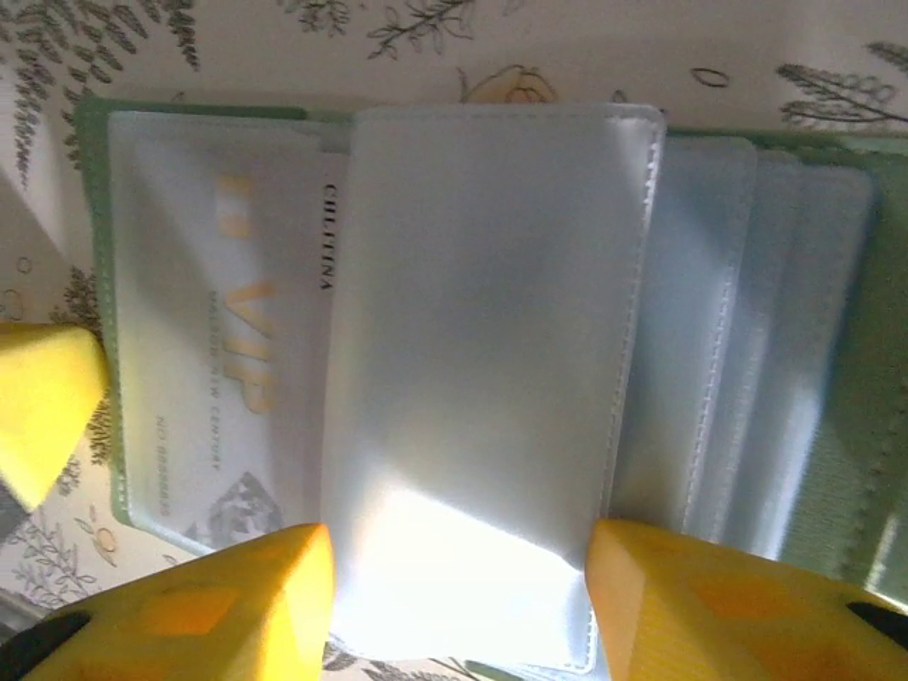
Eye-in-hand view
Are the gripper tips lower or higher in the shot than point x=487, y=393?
In the shot, the gripper tips appear lower than point x=487, y=393.
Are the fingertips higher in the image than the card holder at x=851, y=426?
No.
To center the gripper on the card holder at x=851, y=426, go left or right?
Right, that's it.
